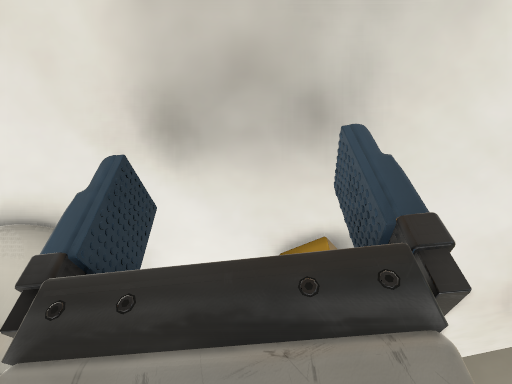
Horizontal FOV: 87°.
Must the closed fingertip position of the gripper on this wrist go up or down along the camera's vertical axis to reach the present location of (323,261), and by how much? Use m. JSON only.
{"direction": "down", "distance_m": 0.027}

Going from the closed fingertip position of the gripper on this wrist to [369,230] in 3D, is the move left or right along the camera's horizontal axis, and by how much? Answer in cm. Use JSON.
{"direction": "right", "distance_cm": 4.8}

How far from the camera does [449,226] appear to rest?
0.23m

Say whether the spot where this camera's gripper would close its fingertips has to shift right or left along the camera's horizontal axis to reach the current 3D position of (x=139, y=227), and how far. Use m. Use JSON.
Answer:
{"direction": "left", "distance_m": 0.045}

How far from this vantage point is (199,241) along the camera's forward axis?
0.23 meters

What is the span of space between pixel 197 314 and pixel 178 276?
0.01 metres

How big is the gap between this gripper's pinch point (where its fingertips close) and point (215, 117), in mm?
36

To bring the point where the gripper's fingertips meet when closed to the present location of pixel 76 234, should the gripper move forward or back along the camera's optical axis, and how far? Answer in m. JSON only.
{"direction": "back", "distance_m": 0.040}

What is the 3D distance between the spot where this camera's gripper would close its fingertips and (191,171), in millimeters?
53

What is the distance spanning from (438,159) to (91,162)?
21.9 cm

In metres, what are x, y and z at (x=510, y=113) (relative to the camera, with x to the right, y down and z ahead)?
(0.144, -0.044, 0.152)

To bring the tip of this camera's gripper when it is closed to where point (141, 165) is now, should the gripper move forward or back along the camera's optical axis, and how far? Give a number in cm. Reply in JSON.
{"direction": "forward", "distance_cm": 3.7}

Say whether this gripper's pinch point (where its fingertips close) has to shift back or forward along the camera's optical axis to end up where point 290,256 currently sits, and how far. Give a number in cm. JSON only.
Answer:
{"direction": "back", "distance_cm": 6.4}

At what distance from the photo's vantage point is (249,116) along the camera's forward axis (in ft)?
0.48

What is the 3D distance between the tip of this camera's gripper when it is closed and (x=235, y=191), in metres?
0.06

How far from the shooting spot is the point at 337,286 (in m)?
0.06

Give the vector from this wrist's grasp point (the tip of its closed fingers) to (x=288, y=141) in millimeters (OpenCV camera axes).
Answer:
(28, -20, 29)

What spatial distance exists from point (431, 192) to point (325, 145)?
9.9 centimetres

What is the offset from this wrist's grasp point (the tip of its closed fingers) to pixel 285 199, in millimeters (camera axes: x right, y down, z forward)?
(31, 15, 66)

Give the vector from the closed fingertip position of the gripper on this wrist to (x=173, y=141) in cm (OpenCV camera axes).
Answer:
(-3.9, -1.9, 2.5)
